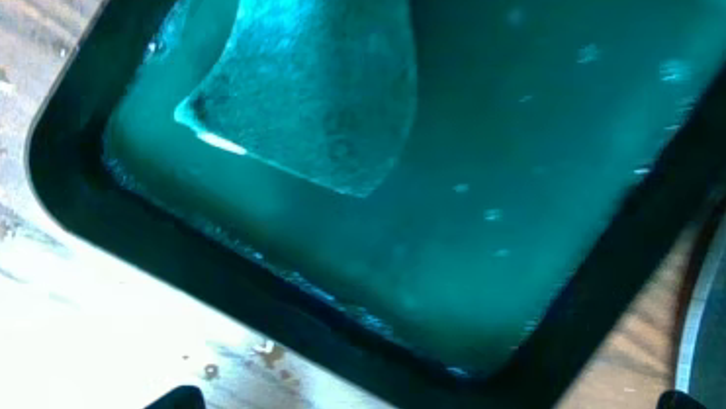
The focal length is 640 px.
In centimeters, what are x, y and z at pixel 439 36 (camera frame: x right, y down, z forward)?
(2.7, -5.9, 22.0)

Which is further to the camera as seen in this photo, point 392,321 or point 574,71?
point 392,321

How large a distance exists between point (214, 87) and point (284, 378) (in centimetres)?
11.9

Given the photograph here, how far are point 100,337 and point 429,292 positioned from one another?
0.12 m

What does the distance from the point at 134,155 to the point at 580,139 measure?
159mm

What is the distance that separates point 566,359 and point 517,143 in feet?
0.27

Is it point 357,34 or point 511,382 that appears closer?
point 357,34

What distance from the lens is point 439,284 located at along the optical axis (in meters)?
0.24

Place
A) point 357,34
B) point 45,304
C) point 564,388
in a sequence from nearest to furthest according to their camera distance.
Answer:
point 357,34 < point 564,388 < point 45,304

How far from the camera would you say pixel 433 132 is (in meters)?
0.23

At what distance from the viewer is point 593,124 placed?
0.23 meters

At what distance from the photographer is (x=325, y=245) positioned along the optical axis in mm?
238

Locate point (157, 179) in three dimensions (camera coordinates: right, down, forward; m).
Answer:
(-0.071, -0.009, 0.229)

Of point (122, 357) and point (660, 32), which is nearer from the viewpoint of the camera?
point (660, 32)

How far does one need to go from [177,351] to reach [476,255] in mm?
119

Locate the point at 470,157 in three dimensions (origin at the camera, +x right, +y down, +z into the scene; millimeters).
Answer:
(40, -17, 231)

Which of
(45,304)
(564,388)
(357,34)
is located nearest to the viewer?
(357,34)

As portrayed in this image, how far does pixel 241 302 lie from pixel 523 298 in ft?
0.35

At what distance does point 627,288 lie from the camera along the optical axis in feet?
0.70

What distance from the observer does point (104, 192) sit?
21.6 cm

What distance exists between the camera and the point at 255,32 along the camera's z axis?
0.626 ft

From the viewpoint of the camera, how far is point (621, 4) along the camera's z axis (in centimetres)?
21.8

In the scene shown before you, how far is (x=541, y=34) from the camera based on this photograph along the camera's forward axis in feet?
0.72
